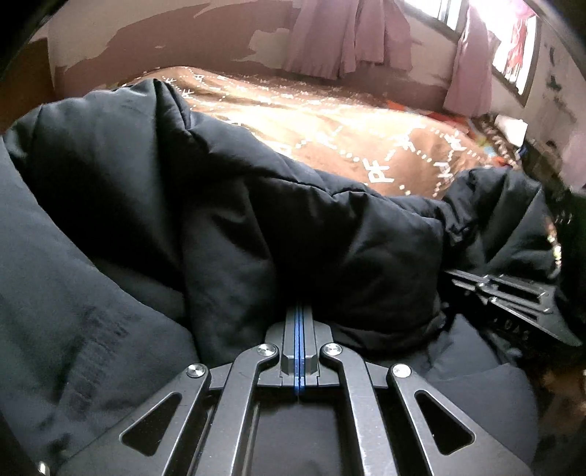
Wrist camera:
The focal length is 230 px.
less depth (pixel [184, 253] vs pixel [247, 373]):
pixel [247, 373]
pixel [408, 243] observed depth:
0.115 m
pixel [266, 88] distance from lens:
0.456 m
